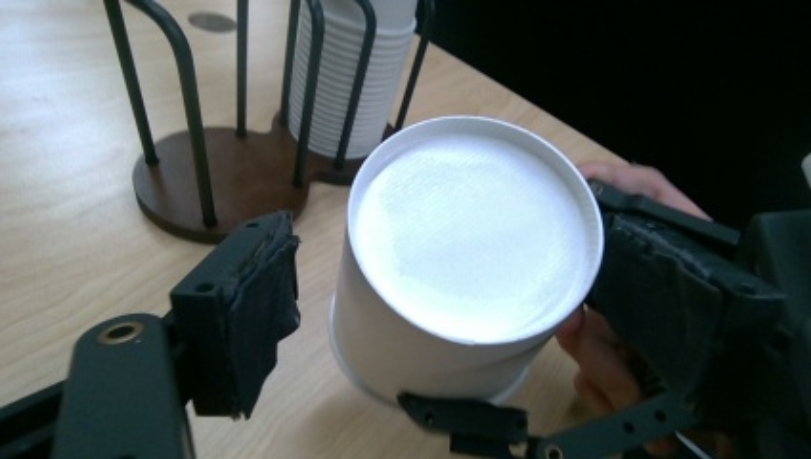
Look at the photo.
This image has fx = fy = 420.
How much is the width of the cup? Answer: Somewhere near 51 millimetres.
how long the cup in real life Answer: That's around 80 millimetres.
